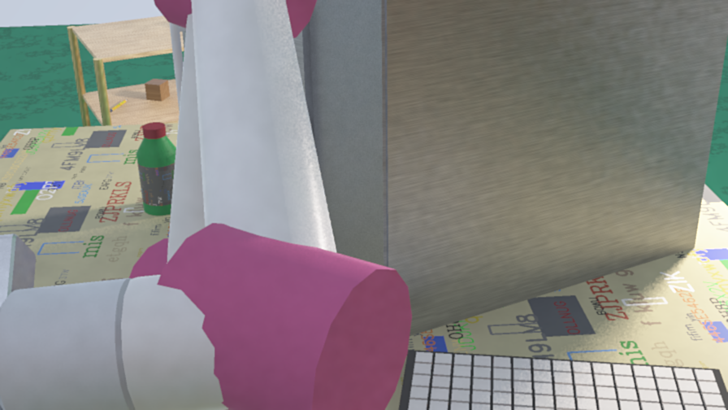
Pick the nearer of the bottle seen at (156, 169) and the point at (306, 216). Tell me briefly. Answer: The point at (306, 216) is the nearer one.
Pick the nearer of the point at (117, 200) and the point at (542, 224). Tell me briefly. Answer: The point at (542, 224) is the nearer one.
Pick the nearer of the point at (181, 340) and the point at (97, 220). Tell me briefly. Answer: The point at (181, 340) is the nearer one.
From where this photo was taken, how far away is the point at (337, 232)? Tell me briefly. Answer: Somewhere near 39.6 inches.
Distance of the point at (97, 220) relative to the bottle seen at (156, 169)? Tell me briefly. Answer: 4.3 inches
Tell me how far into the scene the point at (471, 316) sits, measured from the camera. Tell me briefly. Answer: I'd estimate 39.2 inches.
